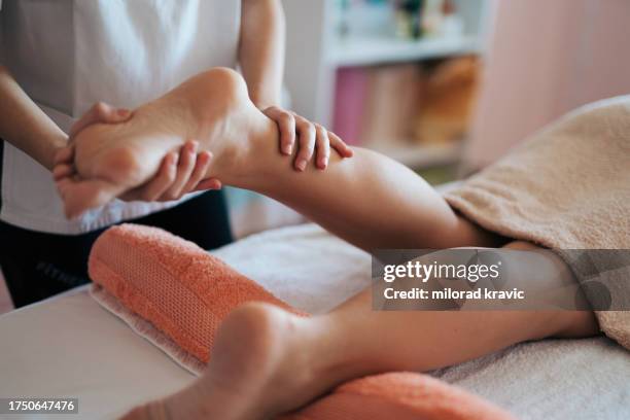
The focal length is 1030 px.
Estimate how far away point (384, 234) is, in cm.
121.9
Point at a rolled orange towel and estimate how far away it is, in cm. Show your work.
Position in the image: (169, 288)
Endpoints: (91, 253), (299, 311)
Apparent size = √((299 - 91)² + (311 - 253)²) = 216 px
True size ≈ 25.0 cm
Depth = focal length · true size / apparent size = 1030 · 25.0 / 216 = 119.2 cm
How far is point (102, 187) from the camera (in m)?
0.966
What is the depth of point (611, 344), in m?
1.201
